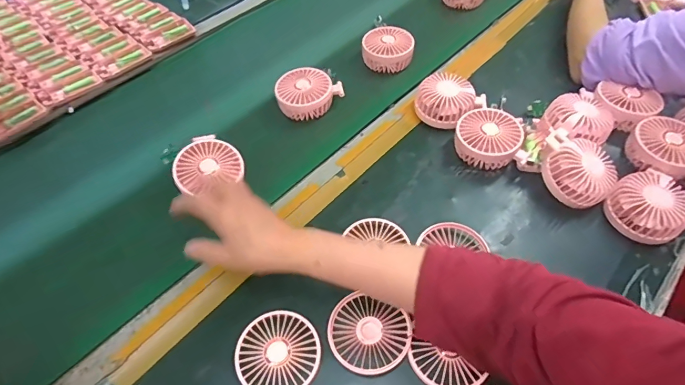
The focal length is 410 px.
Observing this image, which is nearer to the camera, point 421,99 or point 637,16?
point 421,99

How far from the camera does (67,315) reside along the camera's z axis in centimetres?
49.0

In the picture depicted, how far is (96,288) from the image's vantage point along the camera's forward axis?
0.530 meters

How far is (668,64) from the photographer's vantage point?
0.539 metres

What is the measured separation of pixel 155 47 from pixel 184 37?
5.7 centimetres

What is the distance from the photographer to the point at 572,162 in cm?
50.2

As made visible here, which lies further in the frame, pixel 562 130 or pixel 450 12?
pixel 450 12

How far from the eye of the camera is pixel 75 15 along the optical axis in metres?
0.820

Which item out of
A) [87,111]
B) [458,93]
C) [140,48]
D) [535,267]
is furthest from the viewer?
[140,48]

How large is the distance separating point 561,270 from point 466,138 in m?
0.204

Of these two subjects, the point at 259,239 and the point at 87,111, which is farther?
the point at 87,111

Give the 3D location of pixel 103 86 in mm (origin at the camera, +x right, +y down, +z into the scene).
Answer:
(-409, -181, 699)

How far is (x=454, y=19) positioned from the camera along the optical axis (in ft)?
2.593

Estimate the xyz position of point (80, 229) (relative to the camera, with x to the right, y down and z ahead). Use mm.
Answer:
(-351, 49, 547)

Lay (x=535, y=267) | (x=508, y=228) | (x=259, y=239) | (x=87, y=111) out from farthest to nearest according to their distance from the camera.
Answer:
(x=87, y=111), (x=508, y=228), (x=259, y=239), (x=535, y=267)

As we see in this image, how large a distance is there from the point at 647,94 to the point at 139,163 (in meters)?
0.762

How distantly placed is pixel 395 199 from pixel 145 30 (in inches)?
23.52

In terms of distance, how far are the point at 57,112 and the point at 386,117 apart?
53.2cm

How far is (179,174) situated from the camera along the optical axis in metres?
0.525

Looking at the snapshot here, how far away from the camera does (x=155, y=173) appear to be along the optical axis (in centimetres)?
63.6

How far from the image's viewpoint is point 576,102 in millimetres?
566

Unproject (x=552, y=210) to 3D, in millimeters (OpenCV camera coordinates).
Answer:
(278, 24, 536)

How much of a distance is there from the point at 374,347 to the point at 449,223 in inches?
6.98
